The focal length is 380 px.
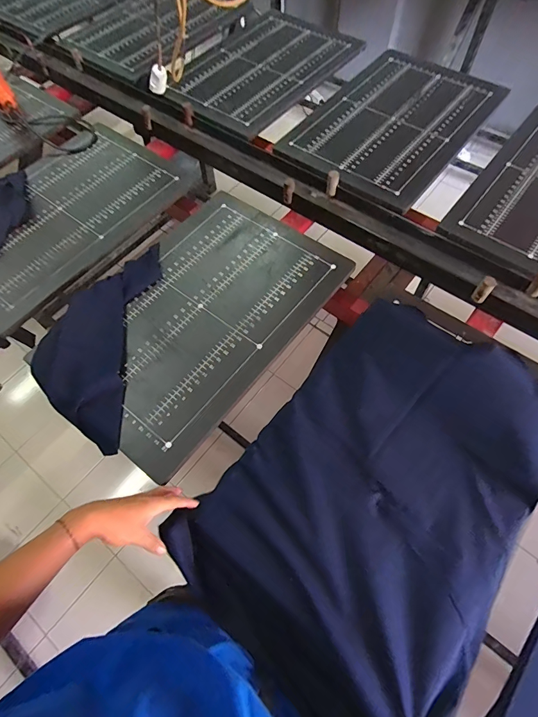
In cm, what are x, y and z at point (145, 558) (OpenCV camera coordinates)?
(-48.3, 78.2, 145.6)

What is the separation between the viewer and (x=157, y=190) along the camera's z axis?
102.8cm

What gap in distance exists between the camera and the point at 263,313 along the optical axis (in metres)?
0.798

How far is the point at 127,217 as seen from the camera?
0.973 meters

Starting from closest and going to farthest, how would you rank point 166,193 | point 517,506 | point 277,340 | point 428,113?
1. point 517,506
2. point 277,340
3. point 166,193
4. point 428,113

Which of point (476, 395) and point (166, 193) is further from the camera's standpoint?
point (166, 193)

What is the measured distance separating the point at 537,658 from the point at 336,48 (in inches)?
66.36

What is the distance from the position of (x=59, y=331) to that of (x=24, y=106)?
900 millimetres

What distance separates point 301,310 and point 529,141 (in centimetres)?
84.2

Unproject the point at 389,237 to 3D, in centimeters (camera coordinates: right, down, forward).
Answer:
(28.3, -28.3, 91.3)

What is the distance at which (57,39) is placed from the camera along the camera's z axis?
1455 mm

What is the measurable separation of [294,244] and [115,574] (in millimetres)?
1377

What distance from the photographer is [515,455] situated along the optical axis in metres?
0.615

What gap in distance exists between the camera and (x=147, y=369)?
0.755 meters

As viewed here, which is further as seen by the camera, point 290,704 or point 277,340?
point 277,340

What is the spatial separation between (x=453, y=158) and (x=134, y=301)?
88.3 cm

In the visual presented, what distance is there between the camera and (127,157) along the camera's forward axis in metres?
1.070

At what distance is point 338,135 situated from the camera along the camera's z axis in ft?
3.571

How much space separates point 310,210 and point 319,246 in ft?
0.457

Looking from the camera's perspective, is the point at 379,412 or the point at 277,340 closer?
the point at 379,412

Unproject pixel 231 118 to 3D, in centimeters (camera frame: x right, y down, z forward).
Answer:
(-11.1, -70.6, 115.0)

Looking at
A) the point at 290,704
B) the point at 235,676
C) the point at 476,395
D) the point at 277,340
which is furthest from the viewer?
the point at 277,340

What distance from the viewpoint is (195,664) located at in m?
0.375
